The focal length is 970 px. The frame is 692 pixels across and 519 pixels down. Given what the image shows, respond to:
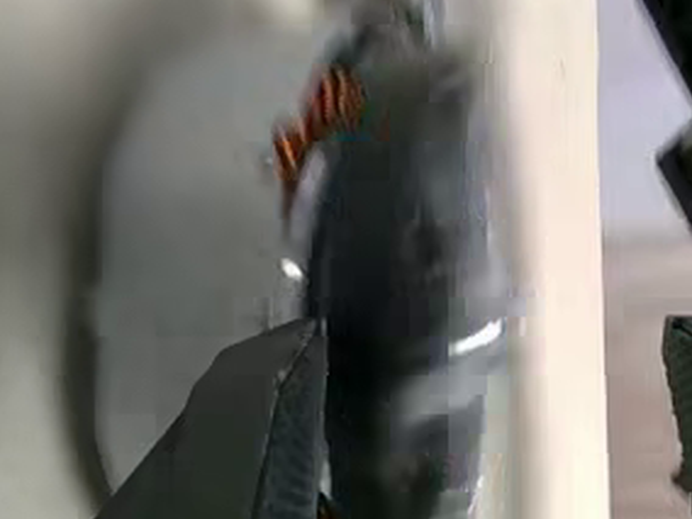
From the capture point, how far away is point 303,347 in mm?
99

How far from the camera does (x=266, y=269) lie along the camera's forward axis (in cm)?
10.6

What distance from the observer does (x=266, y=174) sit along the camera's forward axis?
0.357ft

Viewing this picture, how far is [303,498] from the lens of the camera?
0.096m

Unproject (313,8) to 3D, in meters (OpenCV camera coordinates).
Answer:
(-0.006, -0.044, 0.169)

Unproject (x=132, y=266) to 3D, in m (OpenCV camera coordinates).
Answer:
(-0.023, 0.001, 0.107)

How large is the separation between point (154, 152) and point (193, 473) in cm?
4.7

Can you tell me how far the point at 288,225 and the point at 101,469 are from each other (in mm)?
33

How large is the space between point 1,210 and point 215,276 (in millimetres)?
23

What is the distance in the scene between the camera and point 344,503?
0.362 feet

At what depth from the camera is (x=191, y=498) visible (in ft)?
0.239

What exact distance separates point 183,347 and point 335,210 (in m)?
0.023

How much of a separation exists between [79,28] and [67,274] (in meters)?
0.027

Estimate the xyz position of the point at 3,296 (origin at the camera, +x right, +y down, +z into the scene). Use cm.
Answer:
(-3.3, 0.4, 9.4)

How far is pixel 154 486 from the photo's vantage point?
76 mm

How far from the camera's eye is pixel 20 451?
0.094 m

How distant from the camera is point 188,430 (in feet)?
0.272
